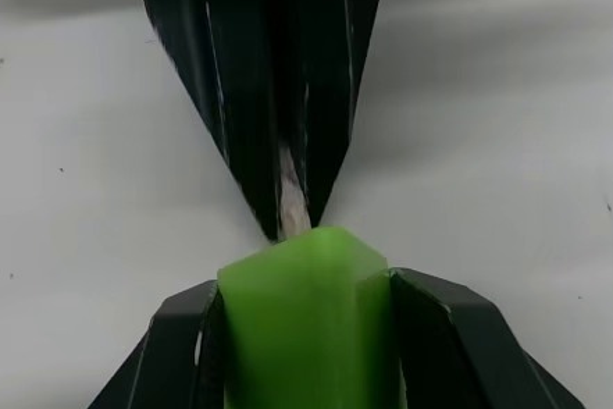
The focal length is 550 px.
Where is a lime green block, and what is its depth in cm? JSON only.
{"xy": [316, 369], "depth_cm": 7.8}
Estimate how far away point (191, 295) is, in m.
0.088
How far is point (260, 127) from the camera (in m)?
0.084
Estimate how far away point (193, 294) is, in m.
0.089
